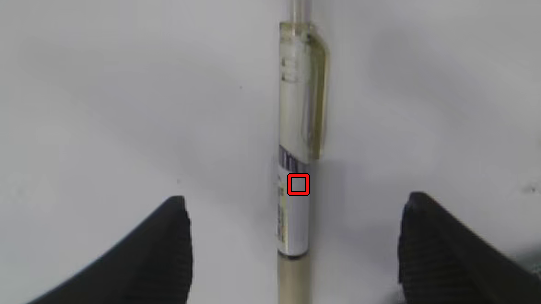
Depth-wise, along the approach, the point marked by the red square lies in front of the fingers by 37 mm.
